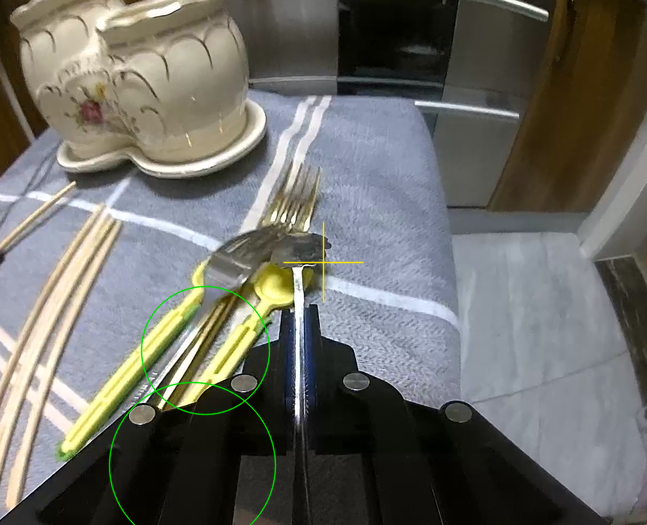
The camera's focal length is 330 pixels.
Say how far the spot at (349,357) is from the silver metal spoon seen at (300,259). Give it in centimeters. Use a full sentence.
The segment joining the spot at (349,357) and the silver metal spoon seen at (300,259) has a length of 6.1 centimeters.
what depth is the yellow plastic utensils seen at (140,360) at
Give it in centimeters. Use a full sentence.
The camera is separated from the yellow plastic utensils seen at (140,360) by 12.7 centimeters.
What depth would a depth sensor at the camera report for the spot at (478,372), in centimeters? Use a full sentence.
The spot at (478,372) appears at a camera distance of 62.8 centimeters.
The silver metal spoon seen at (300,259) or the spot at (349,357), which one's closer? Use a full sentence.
Of the spot at (349,357) and the silver metal spoon seen at (300,259), the camera is closer to the spot at (349,357).
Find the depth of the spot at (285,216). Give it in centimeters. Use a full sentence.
In camera coordinates, the spot at (285,216) has a depth of 18.5 centimeters.
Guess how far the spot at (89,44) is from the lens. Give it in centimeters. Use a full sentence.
The distance from the camera to the spot at (89,44) comes out to 12.7 centimeters.
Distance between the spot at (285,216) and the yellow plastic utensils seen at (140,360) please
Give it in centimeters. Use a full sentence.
The Euclidean distance from the spot at (285,216) to the yellow plastic utensils seen at (140,360) measures 11.0 centimeters.
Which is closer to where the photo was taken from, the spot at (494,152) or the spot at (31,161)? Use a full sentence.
Between the spot at (31,161) and the spot at (494,152), the nearer to the camera turns out to be the spot at (31,161).
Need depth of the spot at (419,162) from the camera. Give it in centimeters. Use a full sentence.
The scene depth at the spot at (419,162) is 22.1 centimeters.
